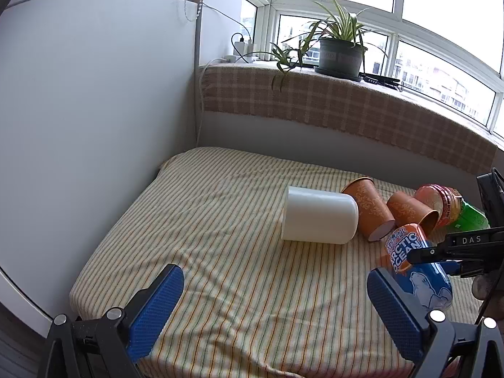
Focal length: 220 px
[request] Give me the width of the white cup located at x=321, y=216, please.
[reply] I'd put it at 0.07 m.
